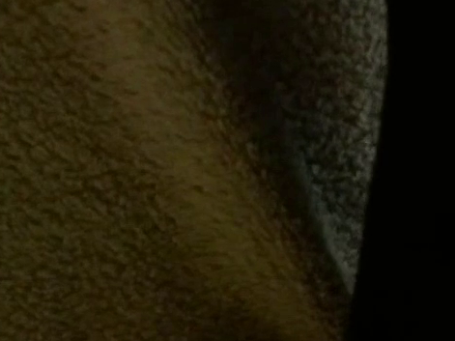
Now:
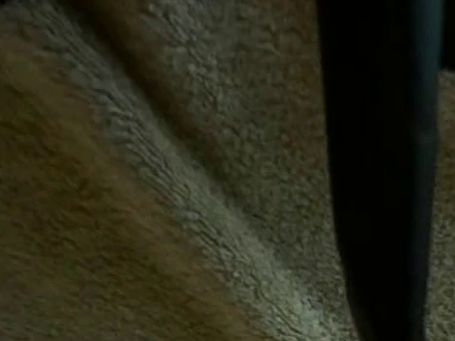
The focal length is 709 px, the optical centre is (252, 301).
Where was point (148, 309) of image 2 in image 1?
out of view
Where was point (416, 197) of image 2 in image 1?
moved
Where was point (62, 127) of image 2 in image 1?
out of view
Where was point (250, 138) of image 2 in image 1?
out of view
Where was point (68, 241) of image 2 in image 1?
out of view
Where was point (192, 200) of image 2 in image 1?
out of view
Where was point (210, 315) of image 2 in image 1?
[81, 33]
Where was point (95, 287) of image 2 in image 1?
out of view
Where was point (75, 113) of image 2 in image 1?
out of view
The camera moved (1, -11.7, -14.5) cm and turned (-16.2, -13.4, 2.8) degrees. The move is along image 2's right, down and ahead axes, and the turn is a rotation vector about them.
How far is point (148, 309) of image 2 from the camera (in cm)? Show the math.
Match in image 1: out of view, so can't triangulate
Estimated depth ~ 29.6 cm
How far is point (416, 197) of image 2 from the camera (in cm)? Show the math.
Match in image 1: it moved, so can't triangulate
Estimated depth ~ 13.2 cm
